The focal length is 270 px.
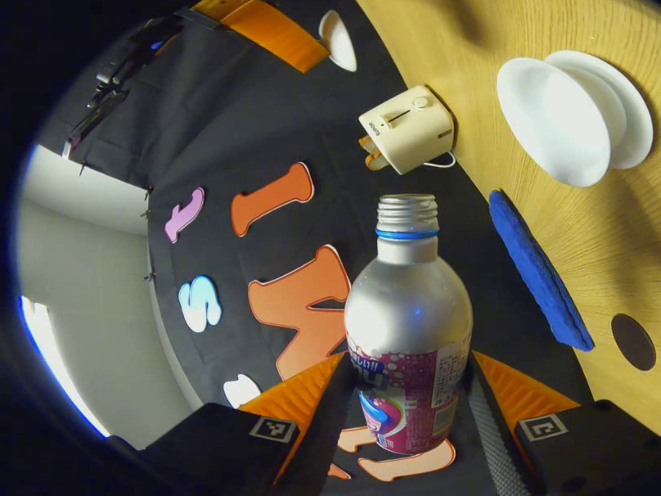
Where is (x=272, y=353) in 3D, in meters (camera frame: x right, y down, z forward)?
(-0.163, 0.296, 0.606)

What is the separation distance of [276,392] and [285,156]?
0.624 meters

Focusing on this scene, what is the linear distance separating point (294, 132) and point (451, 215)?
0.450 meters

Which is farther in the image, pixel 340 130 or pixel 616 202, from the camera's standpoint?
pixel 340 130

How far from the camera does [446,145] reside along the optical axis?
426 millimetres

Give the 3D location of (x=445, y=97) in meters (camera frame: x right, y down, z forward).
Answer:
(0.164, -0.277, 0.325)

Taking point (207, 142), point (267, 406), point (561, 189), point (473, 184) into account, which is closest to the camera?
point (267, 406)

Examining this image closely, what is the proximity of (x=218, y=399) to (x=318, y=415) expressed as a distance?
82.0 centimetres

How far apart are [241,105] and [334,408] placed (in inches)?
31.03

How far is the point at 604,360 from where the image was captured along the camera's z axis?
0.189 meters

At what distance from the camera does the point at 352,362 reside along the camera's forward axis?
12.7cm

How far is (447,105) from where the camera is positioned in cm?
34.1

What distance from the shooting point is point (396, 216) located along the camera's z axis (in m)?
0.094

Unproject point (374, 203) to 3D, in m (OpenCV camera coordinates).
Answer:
(0.097, -0.115, 0.581)

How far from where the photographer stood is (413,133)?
0.382m

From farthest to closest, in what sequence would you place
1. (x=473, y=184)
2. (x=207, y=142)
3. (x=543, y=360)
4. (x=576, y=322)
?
(x=207, y=142), (x=473, y=184), (x=543, y=360), (x=576, y=322)

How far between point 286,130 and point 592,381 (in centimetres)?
95.3

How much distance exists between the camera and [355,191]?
589 mm

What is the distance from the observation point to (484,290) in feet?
1.470

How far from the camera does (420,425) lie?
0.100m

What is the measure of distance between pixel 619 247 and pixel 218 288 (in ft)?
2.855

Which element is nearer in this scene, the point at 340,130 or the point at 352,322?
the point at 352,322
